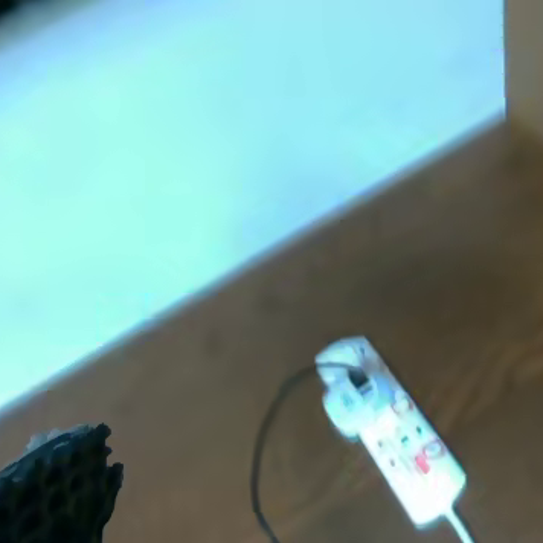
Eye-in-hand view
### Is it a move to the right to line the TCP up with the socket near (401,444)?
yes

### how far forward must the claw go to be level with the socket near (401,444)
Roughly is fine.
31 cm

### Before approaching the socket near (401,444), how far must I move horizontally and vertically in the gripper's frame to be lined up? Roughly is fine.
6 cm to the right, 29 cm down

